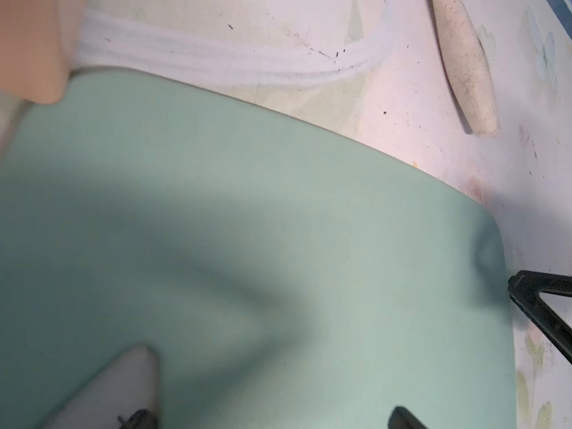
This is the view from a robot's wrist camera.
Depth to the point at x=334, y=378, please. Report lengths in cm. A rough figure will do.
Around 13 centimetres.
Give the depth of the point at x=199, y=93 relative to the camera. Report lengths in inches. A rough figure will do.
Around 5 inches.
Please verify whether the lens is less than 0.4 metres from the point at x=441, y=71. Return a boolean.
True
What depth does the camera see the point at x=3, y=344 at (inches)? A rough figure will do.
Around 3 inches.
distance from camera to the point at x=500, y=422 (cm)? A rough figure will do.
Around 23 centimetres.
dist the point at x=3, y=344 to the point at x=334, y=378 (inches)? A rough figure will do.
Around 5 inches.
